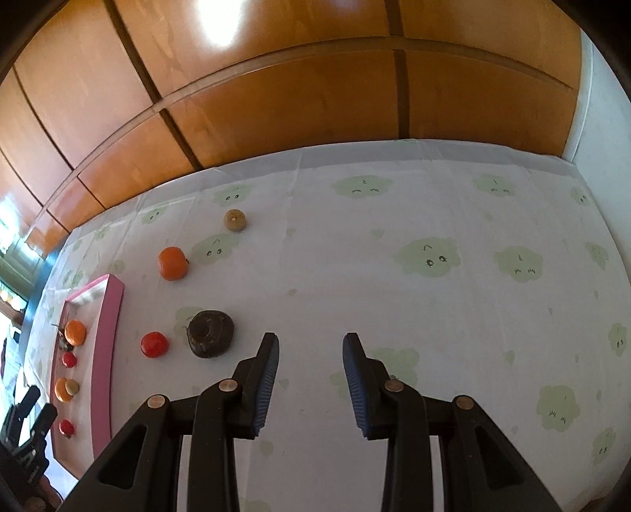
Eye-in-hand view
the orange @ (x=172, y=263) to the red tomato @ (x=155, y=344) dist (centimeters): 9.0
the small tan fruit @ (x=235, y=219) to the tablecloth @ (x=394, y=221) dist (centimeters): 17.3
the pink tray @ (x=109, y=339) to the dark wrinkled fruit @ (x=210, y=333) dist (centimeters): 17.3
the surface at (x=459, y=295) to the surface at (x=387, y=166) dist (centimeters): 19.0
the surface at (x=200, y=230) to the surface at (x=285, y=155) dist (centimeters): 16.9
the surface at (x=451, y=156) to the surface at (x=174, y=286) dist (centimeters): 40.0
